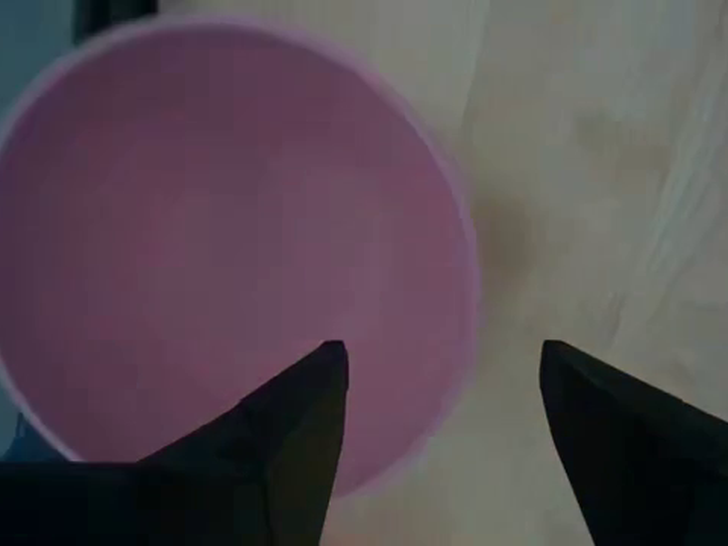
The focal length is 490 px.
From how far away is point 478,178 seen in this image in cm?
18.9

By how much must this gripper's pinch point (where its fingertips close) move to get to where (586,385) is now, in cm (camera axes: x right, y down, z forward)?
(1.9, 0.0, -2.7)

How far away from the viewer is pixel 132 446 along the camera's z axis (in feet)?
0.54

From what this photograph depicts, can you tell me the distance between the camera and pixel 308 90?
13.7 cm

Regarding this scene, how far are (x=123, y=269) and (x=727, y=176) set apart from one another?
0.734 ft

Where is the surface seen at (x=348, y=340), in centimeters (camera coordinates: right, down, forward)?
(-0.6, 2.8, 20.6)

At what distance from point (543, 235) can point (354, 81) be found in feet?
0.35

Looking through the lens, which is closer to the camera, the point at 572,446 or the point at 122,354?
the point at 572,446

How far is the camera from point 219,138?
0.16 meters

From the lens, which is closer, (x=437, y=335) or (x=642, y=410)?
(x=642, y=410)

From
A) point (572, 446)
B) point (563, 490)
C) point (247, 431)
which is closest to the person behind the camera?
point (247, 431)

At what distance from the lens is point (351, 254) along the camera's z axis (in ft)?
0.66

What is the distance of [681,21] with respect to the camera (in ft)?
0.56

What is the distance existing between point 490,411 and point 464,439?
1.7 cm

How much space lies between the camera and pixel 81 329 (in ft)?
0.54

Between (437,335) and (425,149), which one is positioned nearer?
(425,149)

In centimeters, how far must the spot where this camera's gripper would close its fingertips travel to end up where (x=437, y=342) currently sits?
4.9

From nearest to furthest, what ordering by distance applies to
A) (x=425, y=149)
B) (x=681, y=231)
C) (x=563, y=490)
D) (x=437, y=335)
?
1. (x=425, y=149)
2. (x=437, y=335)
3. (x=681, y=231)
4. (x=563, y=490)

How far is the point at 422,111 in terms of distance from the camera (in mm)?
186

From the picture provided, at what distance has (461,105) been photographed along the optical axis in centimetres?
18.4

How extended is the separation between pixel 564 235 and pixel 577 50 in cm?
6.9

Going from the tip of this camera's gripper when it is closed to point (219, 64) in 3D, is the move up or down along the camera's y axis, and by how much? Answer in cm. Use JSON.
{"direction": "up", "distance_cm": 7.5}

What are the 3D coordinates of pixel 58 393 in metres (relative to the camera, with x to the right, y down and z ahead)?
(-0.093, 0.037, 0.157)

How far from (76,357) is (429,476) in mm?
147

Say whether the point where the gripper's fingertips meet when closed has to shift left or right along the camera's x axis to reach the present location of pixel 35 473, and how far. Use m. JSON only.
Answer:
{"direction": "left", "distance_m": 0.043}

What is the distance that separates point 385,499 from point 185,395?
0.10 meters

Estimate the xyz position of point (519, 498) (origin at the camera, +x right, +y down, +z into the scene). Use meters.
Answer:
(0.070, 0.102, 0.215)
